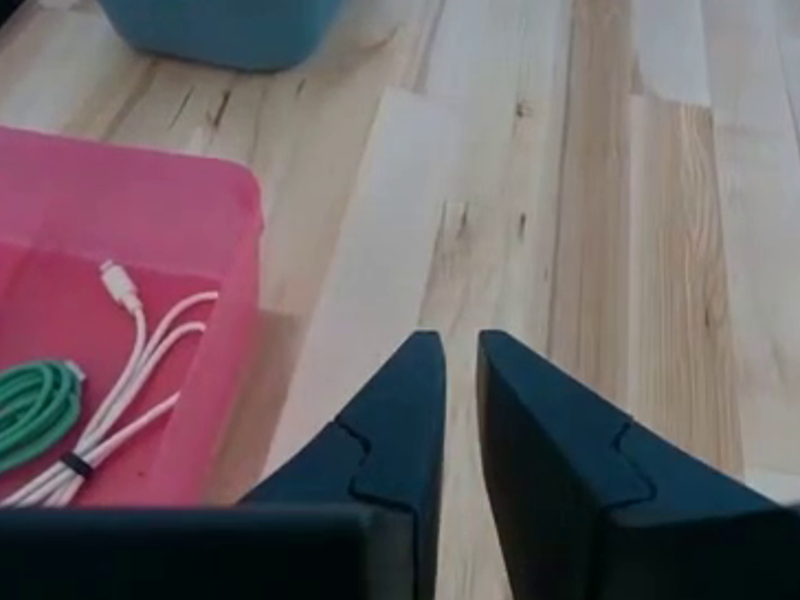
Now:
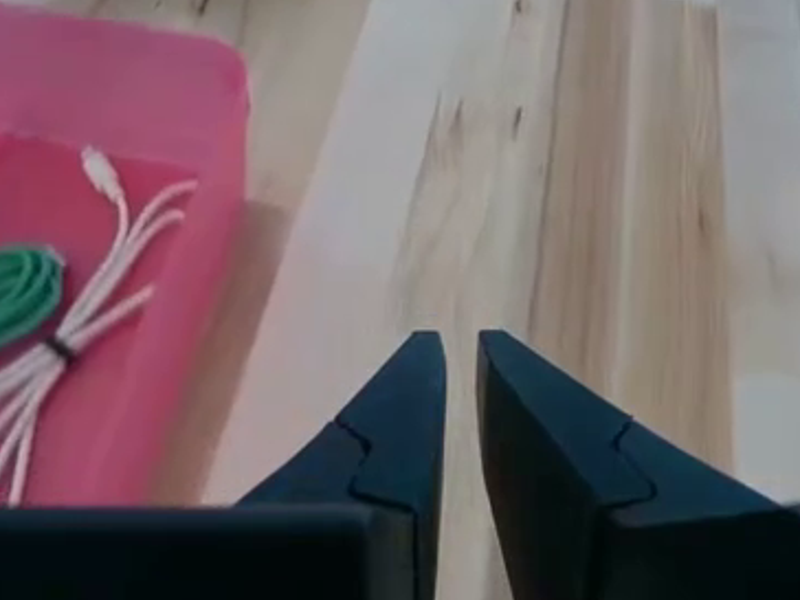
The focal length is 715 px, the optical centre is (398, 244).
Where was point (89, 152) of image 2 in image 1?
[108, 266]
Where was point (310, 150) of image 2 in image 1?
[322, 258]
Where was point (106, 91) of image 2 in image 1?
[126, 209]
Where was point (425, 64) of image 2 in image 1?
[431, 170]
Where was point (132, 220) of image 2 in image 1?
[149, 334]
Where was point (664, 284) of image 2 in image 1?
[673, 387]
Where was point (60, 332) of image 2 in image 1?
[77, 449]
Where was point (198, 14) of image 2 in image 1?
[214, 126]
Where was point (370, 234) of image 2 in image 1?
[381, 341]
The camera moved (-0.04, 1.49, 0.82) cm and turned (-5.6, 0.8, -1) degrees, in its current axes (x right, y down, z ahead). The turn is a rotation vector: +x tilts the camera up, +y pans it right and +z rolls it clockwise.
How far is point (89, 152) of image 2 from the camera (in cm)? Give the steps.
Same point in image 1: (108, 266)
Lens distortion: small
Corrected for the turn = (108, 266) rotated by (5.6, -0.8, 1) degrees = (96, 191)
Parallax in y = 191 - 152 = 39 px
Pixels from centre = 191 - 244 = -53 px
Depth = (focal length * move down - pixels from centre * move ahead) / parallax = (715 * 1.49 - (-53) * 0.82) / 39 = (1065.35 - (-43.46)) / 39 = 1108.81 / 39 = 28.4 cm
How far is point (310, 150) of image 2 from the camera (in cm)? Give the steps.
Same point in image 1: (322, 258)
Lens distortion: small
Corrected for the turn = (322, 258) rotated by (5.6, -0.8, 1) degrees = (312, 187)
Parallax in y = 187 - 150 = 37 px
Pixels from centre = 187 - 244 = -57 px
Depth = (focal length * move down - pixels from centre * move ahead) / parallax = (715 * 1.49 - (-57) * 0.82) / 37 = (1065.35 - (-46.74)) / 37 = 1112.09 / 37 = 30.1 cm
